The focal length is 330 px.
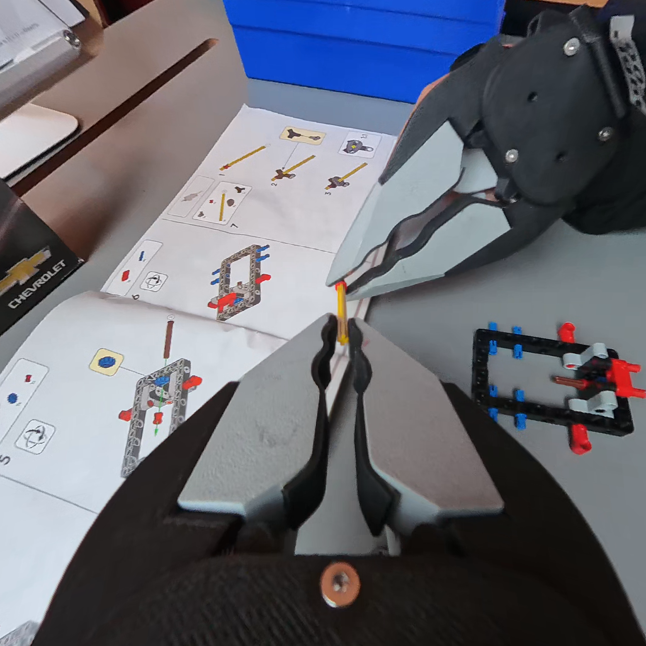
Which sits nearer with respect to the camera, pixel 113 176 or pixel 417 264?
pixel 417 264

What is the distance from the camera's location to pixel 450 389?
90 millimetres

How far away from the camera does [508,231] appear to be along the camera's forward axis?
179 millimetres

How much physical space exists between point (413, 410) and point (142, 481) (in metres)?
0.063

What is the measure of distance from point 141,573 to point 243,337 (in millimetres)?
174

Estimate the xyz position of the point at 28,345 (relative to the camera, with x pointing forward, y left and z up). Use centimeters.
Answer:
(21.6, 17.8, -1.5)

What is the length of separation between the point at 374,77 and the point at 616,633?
467 mm

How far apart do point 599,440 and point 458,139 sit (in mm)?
186

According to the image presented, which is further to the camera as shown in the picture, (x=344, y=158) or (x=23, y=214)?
(x=344, y=158)

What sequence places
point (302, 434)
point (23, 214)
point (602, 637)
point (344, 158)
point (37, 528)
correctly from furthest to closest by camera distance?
point (344, 158) → point (23, 214) → point (37, 528) → point (302, 434) → point (602, 637)

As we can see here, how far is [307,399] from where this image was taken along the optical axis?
0.293ft

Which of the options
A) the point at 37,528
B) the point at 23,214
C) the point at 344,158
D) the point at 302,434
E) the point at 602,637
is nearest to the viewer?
the point at 602,637

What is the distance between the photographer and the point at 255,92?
16.68 inches

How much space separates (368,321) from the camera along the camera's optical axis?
0.238 m

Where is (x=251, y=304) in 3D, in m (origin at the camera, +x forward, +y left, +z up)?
(0.245, 0.050, 0.012)

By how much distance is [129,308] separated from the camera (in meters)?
0.234

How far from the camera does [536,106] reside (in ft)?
0.503

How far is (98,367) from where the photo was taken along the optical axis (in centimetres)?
21.3

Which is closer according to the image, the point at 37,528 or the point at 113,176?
the point at 37,528

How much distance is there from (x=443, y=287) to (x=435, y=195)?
9.1 centimetres

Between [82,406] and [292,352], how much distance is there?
16.6 centimetres

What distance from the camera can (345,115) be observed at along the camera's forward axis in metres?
0.388

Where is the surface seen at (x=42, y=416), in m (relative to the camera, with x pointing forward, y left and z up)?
(0.199, 0.160, -0.055)
